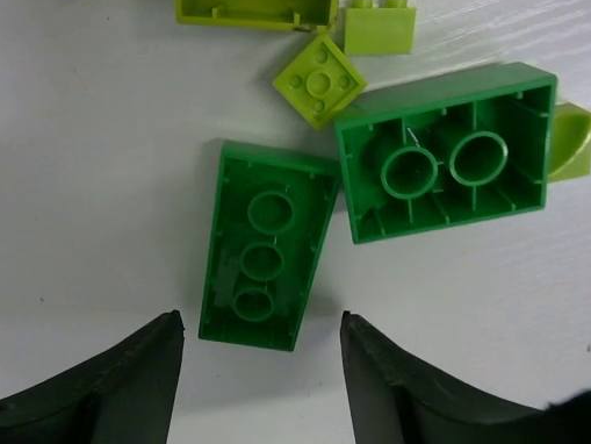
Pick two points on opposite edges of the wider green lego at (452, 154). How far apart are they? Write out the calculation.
Physical size ≈ 3.7 cm
Edge pixels: (438, 76), (466, 223)
Size in pixels = √((466 - 438)² + (223 - 76)²) = 150 px
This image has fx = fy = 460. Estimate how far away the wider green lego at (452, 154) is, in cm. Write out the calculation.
Depth = focal length · physical size / size in pixels = 460 · 3.7 / 150 = 11.3 cm
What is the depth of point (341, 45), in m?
0.109
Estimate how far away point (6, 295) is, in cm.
15.3
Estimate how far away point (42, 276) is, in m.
0.149
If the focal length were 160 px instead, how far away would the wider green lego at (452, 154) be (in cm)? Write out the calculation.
Depth = focal length · physical size / size in pixels = 160 · 3.7 / 150 = 3.9 cm
